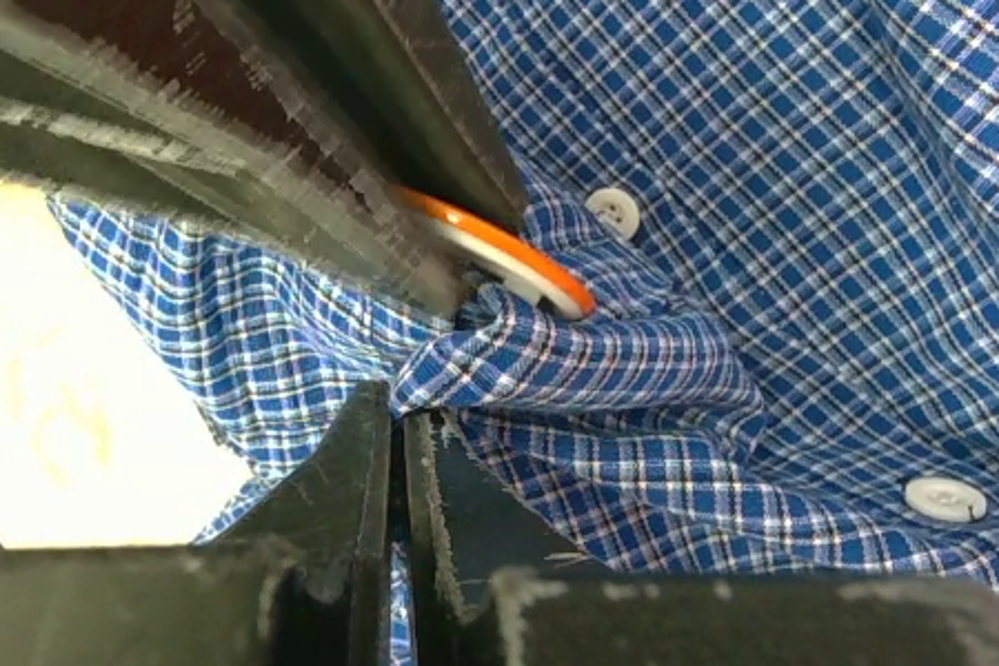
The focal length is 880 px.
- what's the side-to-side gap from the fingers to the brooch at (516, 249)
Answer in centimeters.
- 1.5cm to the right
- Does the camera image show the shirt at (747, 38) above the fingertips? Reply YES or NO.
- YES
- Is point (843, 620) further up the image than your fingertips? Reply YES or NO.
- NO
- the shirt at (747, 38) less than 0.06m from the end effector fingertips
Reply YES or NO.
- NO
